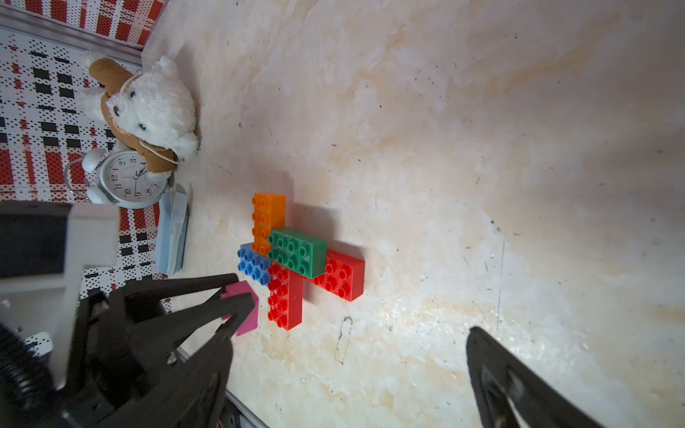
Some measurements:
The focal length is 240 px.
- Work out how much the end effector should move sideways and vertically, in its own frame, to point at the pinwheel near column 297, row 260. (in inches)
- It's 1.8 in to the left and 2.1 in down in the gripper's frame.
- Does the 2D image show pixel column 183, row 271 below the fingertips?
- No.
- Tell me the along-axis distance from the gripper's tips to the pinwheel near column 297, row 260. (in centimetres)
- The pinwheel near column 297, row 260: 12.1 cm.
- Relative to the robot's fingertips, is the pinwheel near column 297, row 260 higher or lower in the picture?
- In the picture, the pinwheel near column 297, row 260 appears higher than the robot's fingertips.
